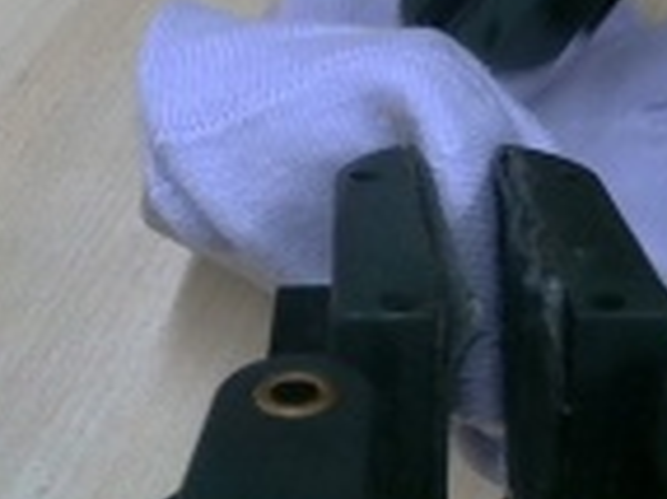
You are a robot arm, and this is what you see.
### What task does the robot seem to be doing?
Handling or folding fabric

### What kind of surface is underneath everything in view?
A light wood-look surface

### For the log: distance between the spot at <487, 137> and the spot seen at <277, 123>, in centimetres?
2.1 cm

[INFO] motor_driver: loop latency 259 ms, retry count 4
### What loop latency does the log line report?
259 ms

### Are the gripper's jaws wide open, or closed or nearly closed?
Nearly closed

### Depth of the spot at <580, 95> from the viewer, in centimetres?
20.1 cm

